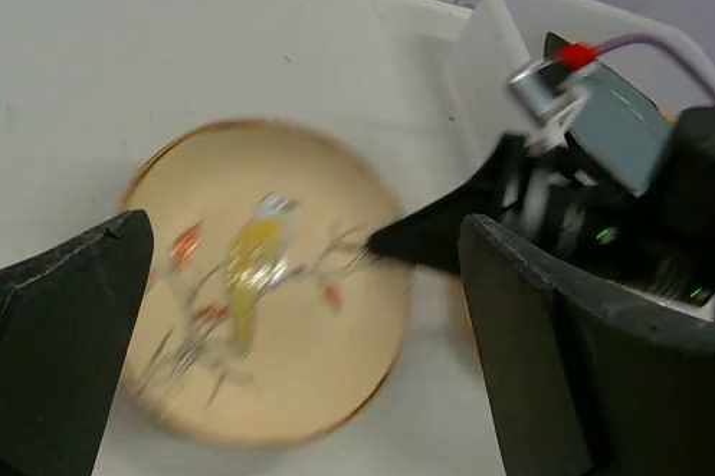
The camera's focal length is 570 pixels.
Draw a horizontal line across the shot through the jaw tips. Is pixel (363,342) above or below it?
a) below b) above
a)

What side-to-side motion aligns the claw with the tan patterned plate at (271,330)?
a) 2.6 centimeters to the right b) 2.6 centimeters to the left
b)

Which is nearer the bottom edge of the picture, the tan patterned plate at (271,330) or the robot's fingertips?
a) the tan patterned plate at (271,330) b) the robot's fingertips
a)

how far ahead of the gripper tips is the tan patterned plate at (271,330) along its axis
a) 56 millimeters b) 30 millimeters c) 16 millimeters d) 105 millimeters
a)

